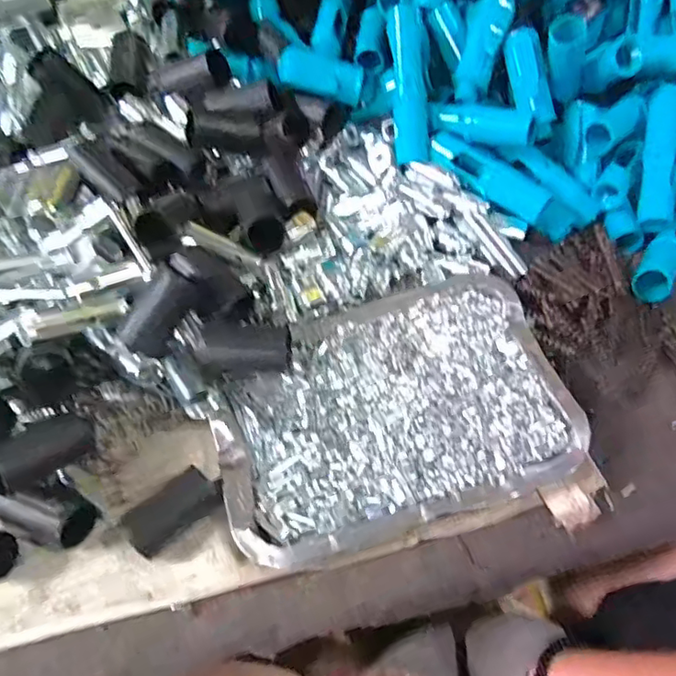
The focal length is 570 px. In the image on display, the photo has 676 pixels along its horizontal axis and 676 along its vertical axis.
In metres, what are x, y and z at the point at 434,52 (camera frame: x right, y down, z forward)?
(0.096, -0.263, 0.579)

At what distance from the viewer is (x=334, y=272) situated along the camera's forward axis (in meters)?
0.488

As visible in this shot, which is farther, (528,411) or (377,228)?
(377,228)

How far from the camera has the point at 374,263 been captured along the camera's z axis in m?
0.505

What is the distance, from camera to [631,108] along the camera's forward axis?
53.0cm

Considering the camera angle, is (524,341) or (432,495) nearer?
(432,495)

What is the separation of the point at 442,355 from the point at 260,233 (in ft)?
0.589

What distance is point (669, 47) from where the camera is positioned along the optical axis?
504 mm

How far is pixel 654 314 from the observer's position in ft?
1.516

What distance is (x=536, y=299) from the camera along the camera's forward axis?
45.9 centimetres

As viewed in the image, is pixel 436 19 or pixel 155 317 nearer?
pixel 155 317

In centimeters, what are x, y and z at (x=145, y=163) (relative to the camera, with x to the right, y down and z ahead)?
(-16.1, -14.3, 53.4)

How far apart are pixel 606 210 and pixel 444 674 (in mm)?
445

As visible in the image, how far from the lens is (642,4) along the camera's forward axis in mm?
565

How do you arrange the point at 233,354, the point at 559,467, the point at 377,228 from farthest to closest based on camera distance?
the point at 377,228 > the point at 233,354 > the point at 559,467

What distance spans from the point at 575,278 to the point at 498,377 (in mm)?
123

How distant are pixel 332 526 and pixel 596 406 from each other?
0.748 ft

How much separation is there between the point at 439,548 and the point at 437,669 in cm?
17.7

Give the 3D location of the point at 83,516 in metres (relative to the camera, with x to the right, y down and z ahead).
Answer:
(-0.171, 0.124, 0.392)

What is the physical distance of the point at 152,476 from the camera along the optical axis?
41.7cm

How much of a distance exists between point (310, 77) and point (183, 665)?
0.495 meters

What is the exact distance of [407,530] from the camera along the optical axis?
370 mm

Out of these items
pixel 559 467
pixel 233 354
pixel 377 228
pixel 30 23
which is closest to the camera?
pixel 559 467
